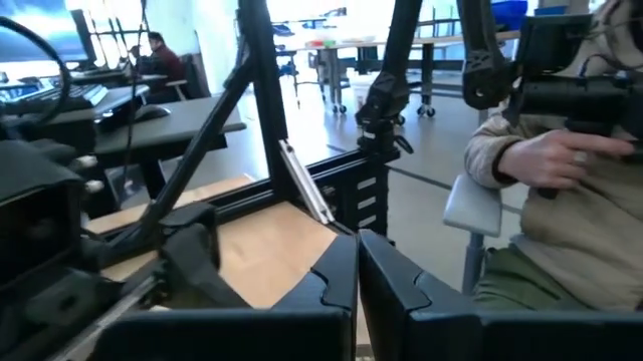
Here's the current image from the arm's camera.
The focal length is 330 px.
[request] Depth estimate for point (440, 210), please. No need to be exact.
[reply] 208 cm
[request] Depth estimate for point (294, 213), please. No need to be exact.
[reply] 50 cm
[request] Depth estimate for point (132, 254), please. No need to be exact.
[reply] 43 cm
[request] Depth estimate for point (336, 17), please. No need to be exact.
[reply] 396 cm
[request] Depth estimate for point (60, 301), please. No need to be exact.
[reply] 13 cm
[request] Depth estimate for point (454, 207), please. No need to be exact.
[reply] 59 cm
